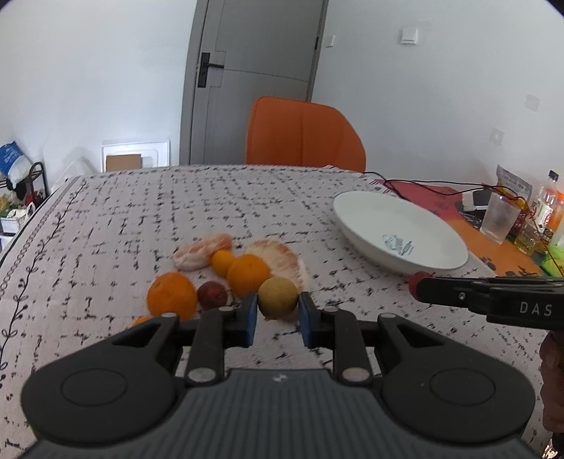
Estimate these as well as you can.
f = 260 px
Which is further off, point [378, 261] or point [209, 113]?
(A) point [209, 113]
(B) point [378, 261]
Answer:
A
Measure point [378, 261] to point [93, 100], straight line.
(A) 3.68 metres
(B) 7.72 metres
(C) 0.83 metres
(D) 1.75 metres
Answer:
D
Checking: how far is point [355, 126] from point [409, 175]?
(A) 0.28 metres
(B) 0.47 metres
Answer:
B
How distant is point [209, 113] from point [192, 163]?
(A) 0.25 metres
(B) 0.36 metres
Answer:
B
